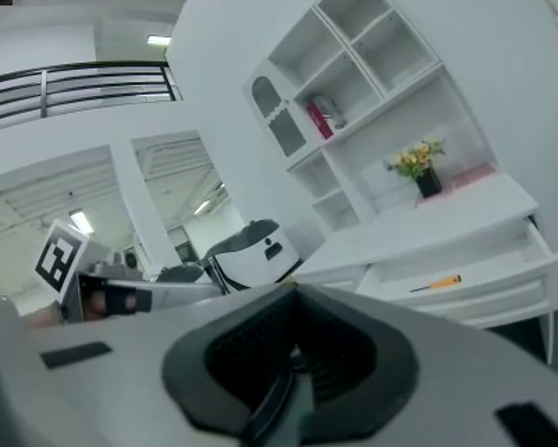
[request] From the camera, how far is point (386, 113)? (in mm)
[reply] ~949 mm
[request] Is point (448, 64) further back in the scene than point (298, 234)? (yes/no)
[reply] no
[request] Does point (469, 266) sit beyond the 1000 mm mark from the camera? (yes/no)
[reply] no
